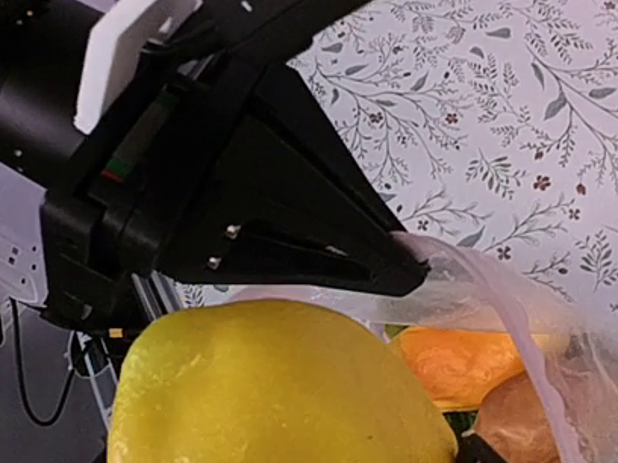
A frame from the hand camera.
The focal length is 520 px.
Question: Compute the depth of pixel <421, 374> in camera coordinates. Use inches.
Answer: Roughly 10.6 inches

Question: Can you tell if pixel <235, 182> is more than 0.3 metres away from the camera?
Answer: No

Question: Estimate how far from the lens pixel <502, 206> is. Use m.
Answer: Roughly 0.467 metres

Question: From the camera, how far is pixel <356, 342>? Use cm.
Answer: Roughly 9.1 centimetres

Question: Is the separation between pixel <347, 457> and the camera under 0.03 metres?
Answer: No

